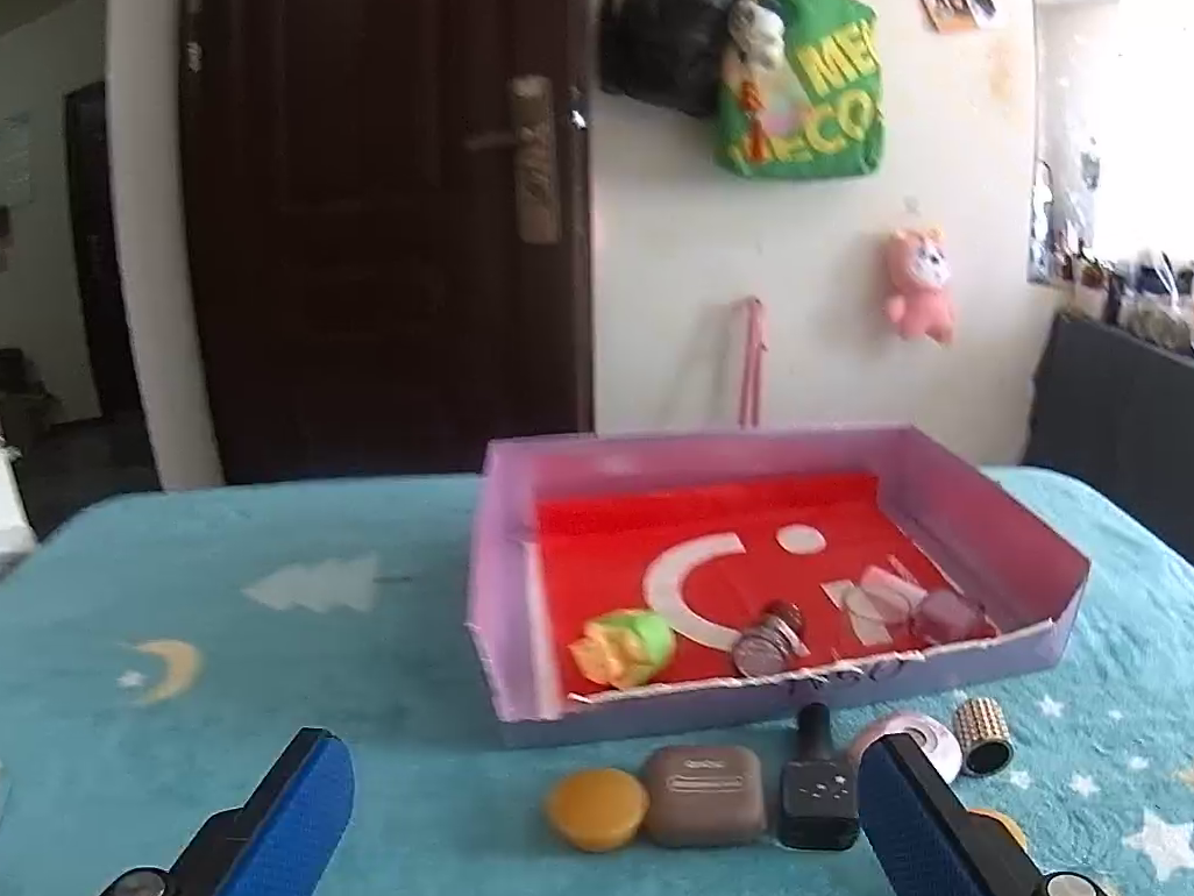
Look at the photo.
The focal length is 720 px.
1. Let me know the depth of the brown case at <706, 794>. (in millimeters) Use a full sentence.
From where the picture was taken, the brown case at <706, 794> is about 266 mm away.
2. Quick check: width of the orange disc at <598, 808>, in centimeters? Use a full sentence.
The orange disc at <598, 808> measures 4.0 cm across.
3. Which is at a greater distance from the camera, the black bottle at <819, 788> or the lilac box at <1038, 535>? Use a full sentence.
Of the black bottle at <819, 788> and the lilac box at <1038, 535>, the one farther from the camera is the lilac box.
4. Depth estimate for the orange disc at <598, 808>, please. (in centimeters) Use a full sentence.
The orange disc at <598, 808> is at a depth of 26.4 cm.
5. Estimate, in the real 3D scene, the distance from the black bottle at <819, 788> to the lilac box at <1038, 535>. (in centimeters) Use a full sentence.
In the real scene, the black bottle at <819, 788> and the lilac box at <1038, 535> are separated by 21.7 cm, point to point.
